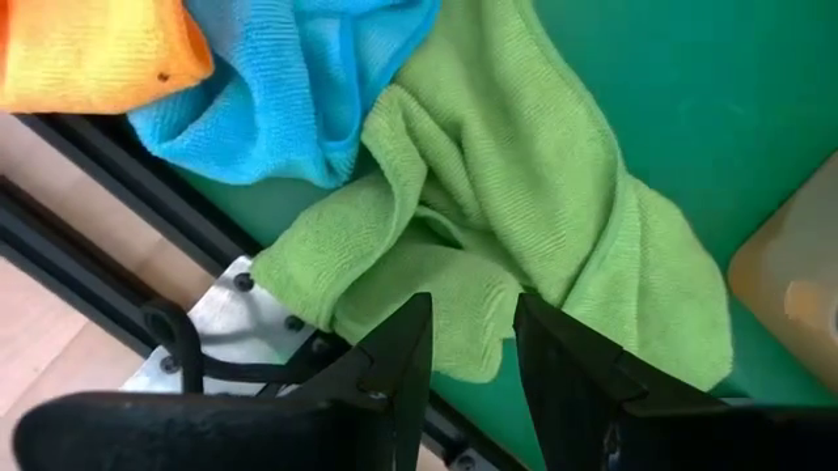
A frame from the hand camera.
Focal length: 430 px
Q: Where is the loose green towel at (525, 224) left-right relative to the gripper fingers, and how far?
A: right by 3 cm
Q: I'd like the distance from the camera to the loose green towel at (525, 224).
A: 18 cm
